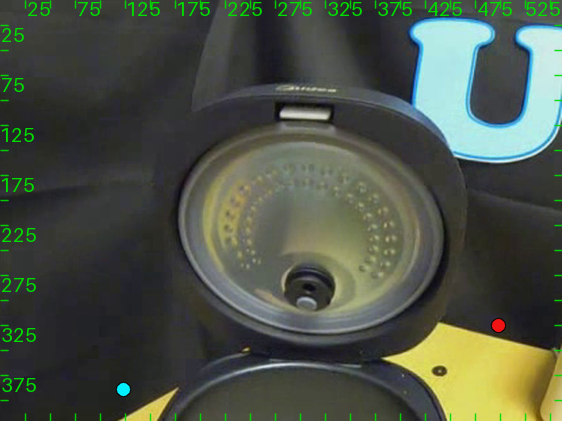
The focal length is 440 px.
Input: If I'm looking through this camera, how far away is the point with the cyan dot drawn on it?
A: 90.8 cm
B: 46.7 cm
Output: A: 90.8 cm
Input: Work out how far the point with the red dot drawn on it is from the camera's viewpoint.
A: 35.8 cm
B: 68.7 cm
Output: B: 68.7 cm
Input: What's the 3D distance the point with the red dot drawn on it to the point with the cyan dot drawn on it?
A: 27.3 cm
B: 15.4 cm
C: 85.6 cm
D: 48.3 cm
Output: C: 85.6 cm
